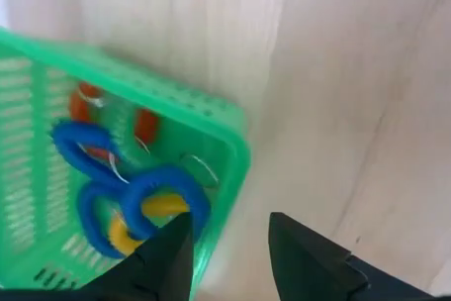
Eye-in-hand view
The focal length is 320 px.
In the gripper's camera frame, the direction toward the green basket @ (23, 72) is up.
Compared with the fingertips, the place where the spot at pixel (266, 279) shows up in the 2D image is lower.
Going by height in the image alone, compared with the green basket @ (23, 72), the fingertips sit lower.
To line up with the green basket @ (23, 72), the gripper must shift left.
